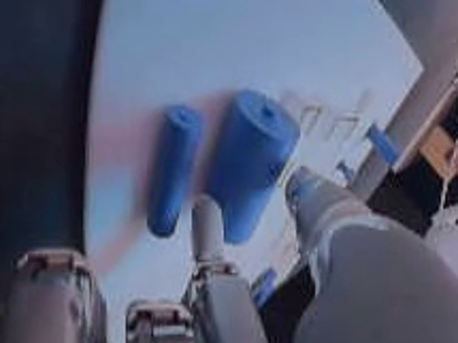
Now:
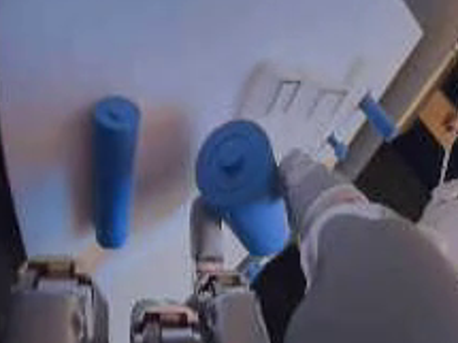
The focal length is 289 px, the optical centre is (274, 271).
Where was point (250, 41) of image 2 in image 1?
[282, 72]
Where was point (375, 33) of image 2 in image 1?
[382, 69]
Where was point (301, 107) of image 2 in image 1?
[320, 132]
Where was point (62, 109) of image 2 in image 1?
[137, 108]
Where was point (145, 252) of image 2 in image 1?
[179, 254]
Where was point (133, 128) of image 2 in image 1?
[197, 130]
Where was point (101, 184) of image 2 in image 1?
[162, 176]
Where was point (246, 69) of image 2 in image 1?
[277, 95]
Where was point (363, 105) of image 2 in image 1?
[370, 134]
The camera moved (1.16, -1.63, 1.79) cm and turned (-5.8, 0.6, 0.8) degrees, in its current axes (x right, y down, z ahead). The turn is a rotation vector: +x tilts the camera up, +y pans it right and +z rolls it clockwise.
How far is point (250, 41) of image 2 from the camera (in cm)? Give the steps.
Same point in image 1: (282, 72)
Lens distortion: too large to triangulate
Estimated depth: about 10.6 cm
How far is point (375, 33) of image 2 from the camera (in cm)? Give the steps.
Same point in image 1: (382, 69)
Lens distortion: too large to triangulate
Estimated depth: about 18.0 cm
